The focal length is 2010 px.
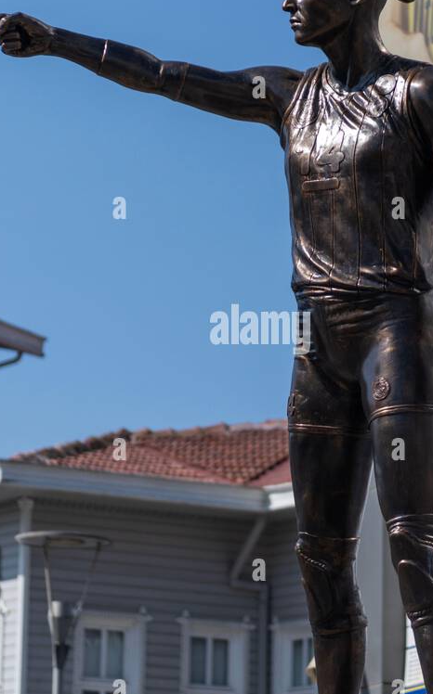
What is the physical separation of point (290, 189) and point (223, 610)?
2291cm

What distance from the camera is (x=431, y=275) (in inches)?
237

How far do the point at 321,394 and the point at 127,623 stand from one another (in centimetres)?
2241

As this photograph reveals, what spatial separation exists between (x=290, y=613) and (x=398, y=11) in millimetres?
12828

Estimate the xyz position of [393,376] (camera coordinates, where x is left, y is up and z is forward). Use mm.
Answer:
(-516, -85, 5857)

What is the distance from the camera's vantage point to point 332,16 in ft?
20.2

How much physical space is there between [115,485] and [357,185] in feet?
72.9

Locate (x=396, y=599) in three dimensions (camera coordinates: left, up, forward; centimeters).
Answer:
(-161, -226, 1793)

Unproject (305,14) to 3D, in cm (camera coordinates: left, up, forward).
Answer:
(-27, 102, 617)

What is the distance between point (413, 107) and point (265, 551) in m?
23.5

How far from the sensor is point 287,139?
6.35m

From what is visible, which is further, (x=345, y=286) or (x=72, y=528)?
(x=72, y=528)

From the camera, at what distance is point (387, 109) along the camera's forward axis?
6101mm

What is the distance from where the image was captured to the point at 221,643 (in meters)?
28.7

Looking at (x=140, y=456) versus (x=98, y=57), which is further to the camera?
(x=140, y=456)

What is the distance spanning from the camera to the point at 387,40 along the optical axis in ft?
58.5

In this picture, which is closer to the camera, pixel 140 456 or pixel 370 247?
pixel 370 247

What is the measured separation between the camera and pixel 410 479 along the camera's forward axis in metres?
5.79

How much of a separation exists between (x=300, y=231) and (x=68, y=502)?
72.9ft

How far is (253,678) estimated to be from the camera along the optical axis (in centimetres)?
2866

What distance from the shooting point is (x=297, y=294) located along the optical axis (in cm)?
618
